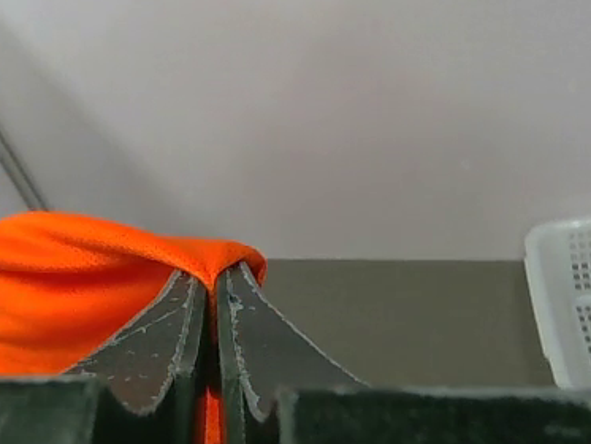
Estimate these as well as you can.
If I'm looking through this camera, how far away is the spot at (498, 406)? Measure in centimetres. That's 3.5 cm.
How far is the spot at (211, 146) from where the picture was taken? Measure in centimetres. 94.1 cm or so.
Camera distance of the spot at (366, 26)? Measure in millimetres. Somewhere near 747 mm.
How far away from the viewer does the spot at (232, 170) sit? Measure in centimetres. Looks like 96.1 cm.
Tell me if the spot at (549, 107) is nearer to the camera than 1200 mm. yes
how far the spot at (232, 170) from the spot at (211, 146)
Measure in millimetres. Just about 50 mm.
